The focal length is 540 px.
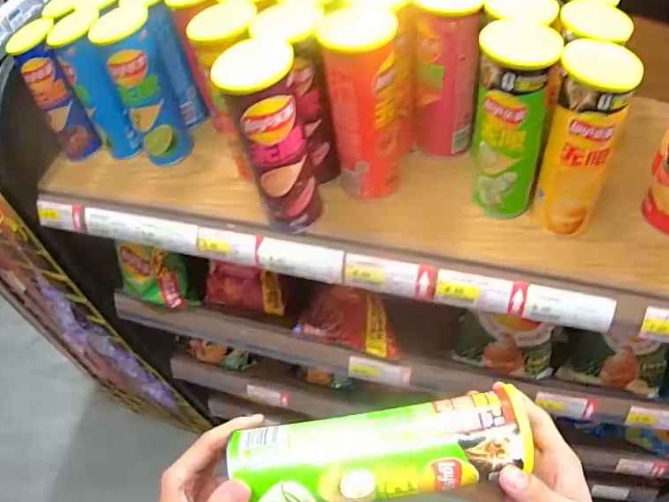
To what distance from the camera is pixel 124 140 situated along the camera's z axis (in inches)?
26.65

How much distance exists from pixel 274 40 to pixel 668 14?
2.443ft

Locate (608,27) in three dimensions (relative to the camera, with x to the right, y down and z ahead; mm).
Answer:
(251, -215, 431)

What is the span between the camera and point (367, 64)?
1.541ft

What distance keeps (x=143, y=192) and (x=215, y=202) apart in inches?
4.38

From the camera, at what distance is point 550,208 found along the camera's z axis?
20.31 inches

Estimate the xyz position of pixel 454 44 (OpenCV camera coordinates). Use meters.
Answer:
(0.112, -0.201, 0.489)

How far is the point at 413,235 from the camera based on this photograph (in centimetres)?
56.9

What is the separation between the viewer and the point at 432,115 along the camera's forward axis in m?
0.586

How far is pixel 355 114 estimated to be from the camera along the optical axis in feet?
1.651

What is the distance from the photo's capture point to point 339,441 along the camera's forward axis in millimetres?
345

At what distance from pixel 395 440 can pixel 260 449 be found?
9.2 cm

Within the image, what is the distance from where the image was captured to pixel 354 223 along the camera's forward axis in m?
0.590

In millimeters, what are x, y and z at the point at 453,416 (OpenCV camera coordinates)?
(78, 111, 345)

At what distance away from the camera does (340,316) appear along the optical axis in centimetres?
76.1
